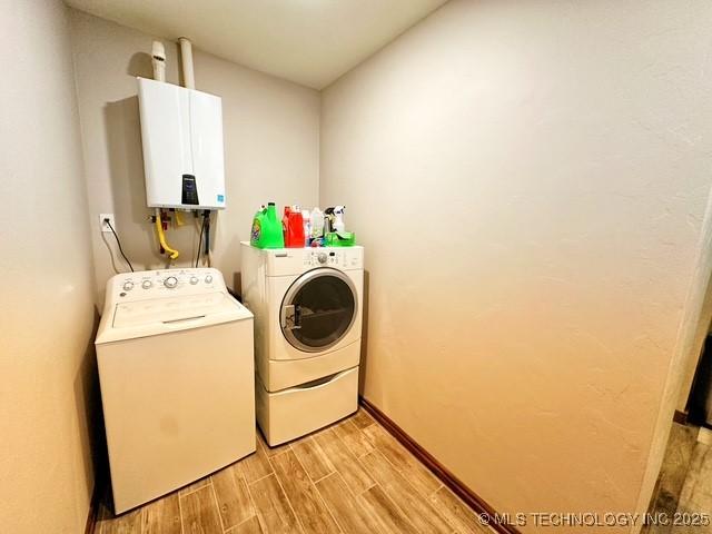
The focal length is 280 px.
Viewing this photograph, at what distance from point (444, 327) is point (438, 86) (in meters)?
1.16

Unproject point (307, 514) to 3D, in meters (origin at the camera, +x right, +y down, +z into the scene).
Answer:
(-0.22, 1.12, 1.28)

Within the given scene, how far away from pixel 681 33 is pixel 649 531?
185 cm

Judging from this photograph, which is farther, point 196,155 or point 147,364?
point 196,155

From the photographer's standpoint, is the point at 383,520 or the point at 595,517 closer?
the point at 595,517

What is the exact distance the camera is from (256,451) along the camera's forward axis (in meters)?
1.61

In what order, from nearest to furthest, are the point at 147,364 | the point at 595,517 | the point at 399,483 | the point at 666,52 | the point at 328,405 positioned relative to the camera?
the point at 666,52 → the point at 595,517 → the point at 147,364 → the point at 399,483 → the point at 328,405

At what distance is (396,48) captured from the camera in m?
1.56

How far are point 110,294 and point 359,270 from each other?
1.30m

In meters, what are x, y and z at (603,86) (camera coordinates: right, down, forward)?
(0.76, -0.55, 0.87)

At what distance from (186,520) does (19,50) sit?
179 centimetres

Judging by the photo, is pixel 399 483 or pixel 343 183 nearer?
pixel 399 483

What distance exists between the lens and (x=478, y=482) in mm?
1302

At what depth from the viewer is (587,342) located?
0.94 meters

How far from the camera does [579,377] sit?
38.3 inches

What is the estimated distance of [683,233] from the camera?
76 centimetres

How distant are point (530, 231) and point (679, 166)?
40 centimetres

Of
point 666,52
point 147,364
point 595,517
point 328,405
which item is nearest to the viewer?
point 666,52

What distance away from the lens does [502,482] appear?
1212mm

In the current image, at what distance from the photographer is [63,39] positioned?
1303 millimetres

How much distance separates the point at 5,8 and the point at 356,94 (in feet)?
5.03

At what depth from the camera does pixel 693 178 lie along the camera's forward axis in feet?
2.42

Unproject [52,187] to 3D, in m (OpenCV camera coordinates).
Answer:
(-1.08, -0.28, 1.01)
